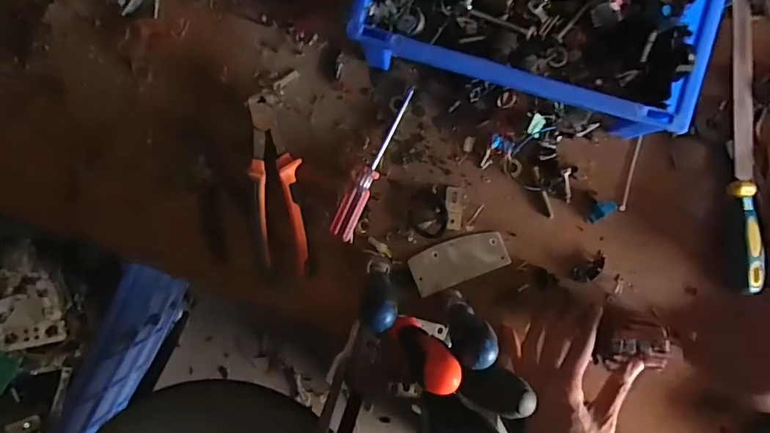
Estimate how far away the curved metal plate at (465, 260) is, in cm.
51.2
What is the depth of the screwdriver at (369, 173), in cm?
50.6
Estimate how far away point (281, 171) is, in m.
0.492
